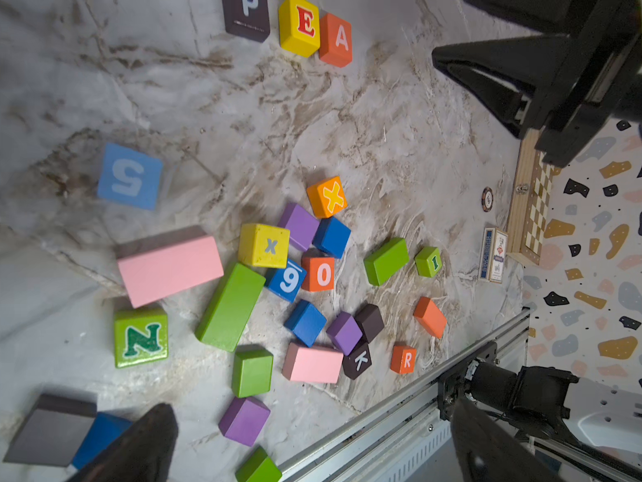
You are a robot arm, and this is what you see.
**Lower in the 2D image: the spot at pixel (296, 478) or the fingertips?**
The spot at pixel (296, 478)

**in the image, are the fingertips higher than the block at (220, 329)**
No

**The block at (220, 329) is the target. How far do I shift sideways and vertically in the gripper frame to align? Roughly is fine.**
Left by 7 centimetres and down by 5 centimetres

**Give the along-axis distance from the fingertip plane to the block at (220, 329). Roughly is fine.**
10 centimetres

